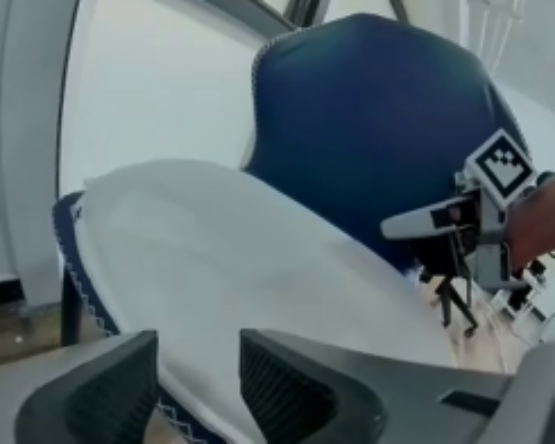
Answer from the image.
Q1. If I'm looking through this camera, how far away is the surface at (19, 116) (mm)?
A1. 202

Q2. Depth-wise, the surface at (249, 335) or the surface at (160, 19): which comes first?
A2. surface at (249, 335)

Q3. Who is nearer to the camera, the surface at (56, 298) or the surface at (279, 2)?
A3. surface at (56, 298)

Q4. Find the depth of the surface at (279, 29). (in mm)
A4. 824

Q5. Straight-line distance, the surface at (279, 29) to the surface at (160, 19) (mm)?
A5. 493

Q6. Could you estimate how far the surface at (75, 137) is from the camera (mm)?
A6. 507

